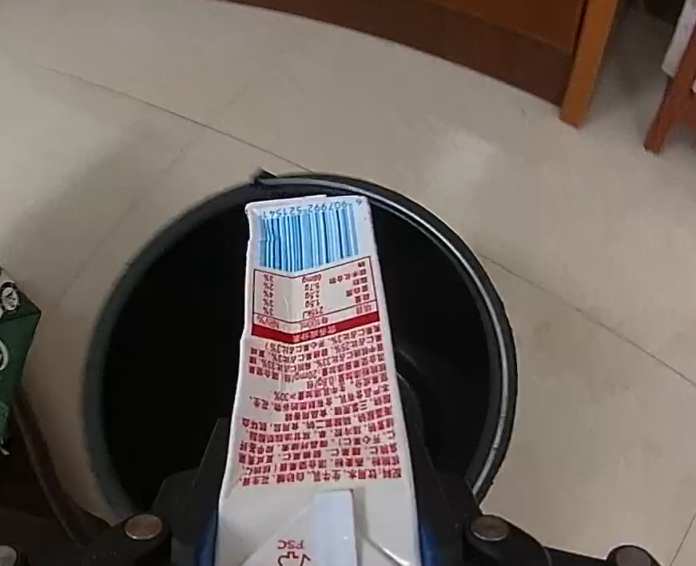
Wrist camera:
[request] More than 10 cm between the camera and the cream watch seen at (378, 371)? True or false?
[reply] not in frame
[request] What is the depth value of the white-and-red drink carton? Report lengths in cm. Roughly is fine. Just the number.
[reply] 10
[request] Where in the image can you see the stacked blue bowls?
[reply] not in the image
